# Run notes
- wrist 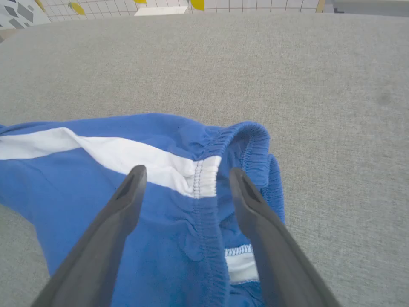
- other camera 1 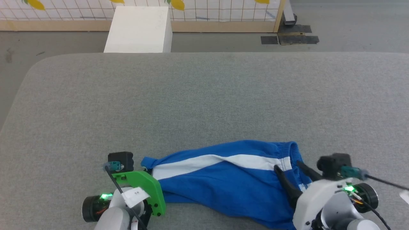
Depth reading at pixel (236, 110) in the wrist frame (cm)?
22.0 centimeters.
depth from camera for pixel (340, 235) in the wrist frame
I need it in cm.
15.6 centimeters.
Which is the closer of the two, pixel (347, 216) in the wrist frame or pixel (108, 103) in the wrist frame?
Pixel (347, 216) in the wrist frame.
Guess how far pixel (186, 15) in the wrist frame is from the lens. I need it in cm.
34.6 centimeters.
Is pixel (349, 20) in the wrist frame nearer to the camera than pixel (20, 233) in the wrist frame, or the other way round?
Pixel (20, 233) in the wrist frame.
